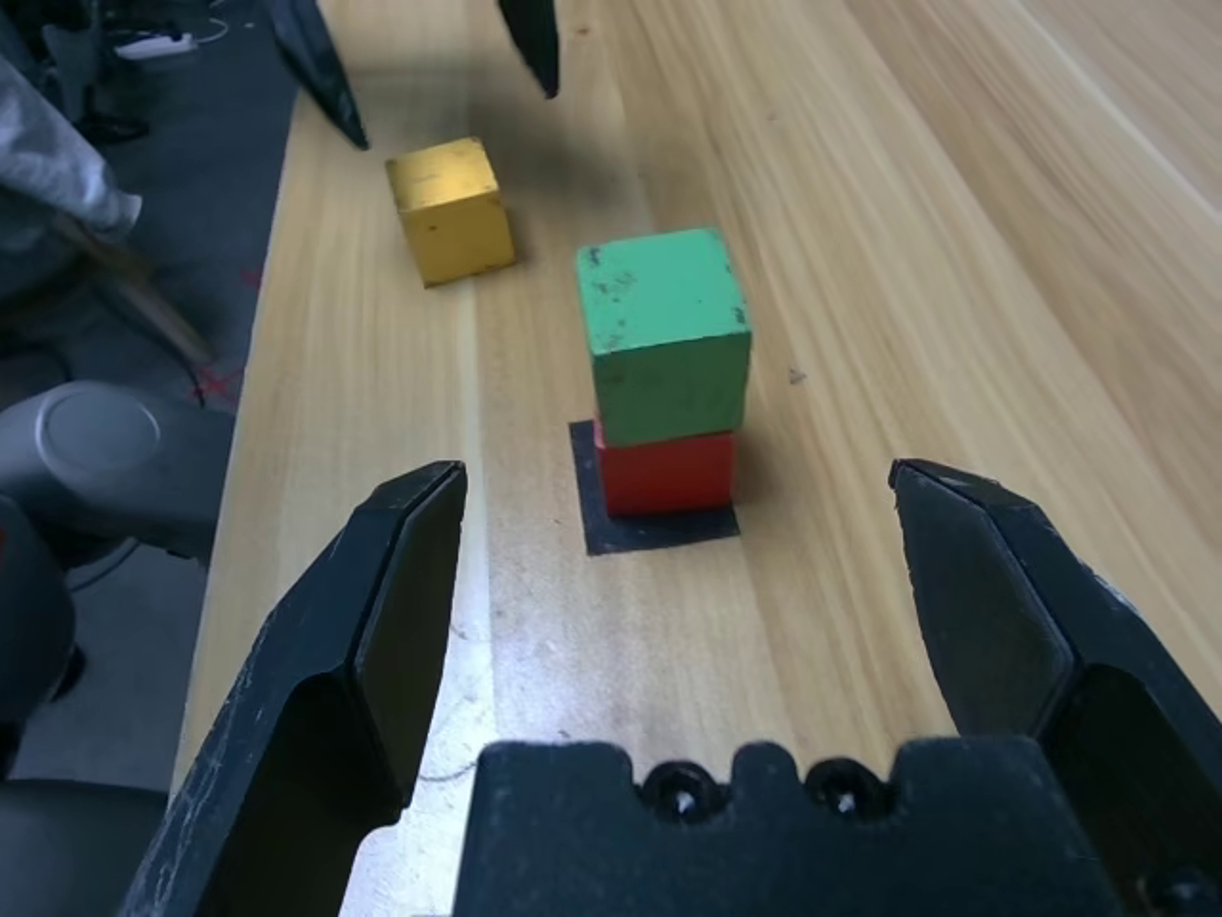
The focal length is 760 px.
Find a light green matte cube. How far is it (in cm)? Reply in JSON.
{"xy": [669, 323], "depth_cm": 18.6}
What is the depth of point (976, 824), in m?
0.06
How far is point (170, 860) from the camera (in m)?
0.06
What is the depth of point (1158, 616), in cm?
21.3
